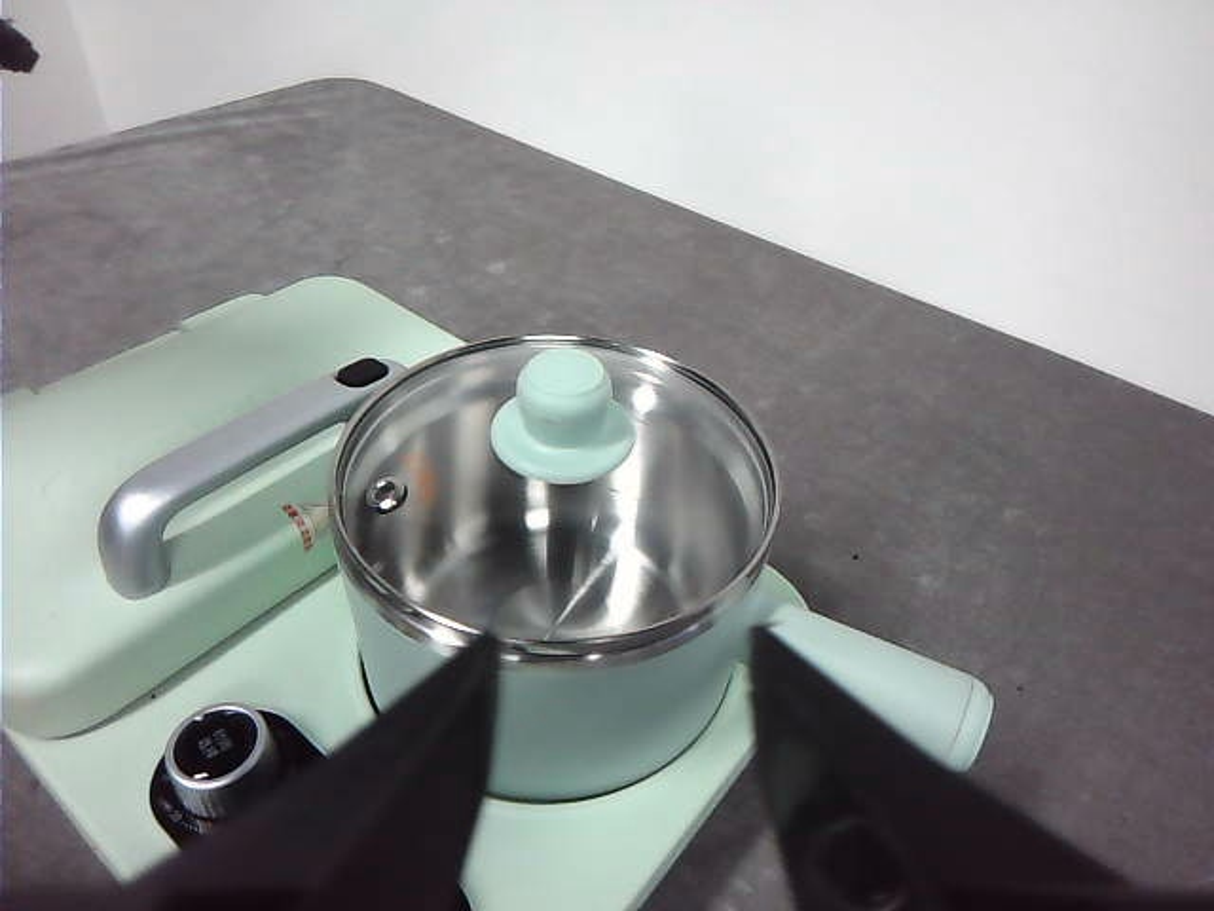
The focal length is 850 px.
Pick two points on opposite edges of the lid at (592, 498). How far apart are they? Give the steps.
True size ≈ 15.4 cm
Endpoints: (334, 498), (776, 498)
Size in the image = 776 − 334 = 442 px
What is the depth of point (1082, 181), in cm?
60.1
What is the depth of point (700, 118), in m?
0.76
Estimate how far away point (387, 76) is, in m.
0.97
